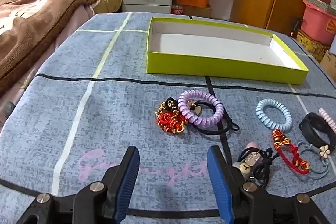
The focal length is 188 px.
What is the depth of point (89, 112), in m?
0.195
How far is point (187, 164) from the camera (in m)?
0.162
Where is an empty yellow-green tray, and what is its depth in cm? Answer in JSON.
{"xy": [223, 68], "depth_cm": 25.4}
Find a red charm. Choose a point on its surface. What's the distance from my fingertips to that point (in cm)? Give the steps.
Where the fingertips would meet: at (171, 151), depth ≈ 13.1 cm
Red charm: at (170, 120), depth ≈ 18.6 cm
Ahead = object depth - fingertip depth = 18.6 - 13.1 = 5.5 cm
Right of the fingertips ≈ -0.1 cm
Down from the fingertips ≈ -1.7 cm
Total distance = √(ahead² + right² + down²) = √(5.5² + (-0.1)² + (-1.7)²) = 5.8 cm
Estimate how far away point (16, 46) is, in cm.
40.2
